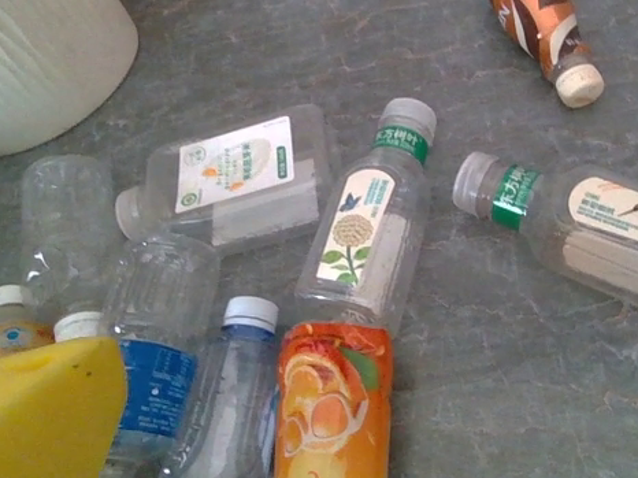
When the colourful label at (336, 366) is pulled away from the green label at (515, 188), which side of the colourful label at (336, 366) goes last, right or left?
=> right
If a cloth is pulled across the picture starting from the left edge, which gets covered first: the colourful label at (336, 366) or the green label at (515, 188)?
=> the colourful label
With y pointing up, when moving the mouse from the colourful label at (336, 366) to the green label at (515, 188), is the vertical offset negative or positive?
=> positive
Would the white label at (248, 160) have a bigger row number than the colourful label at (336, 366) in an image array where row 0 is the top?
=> no
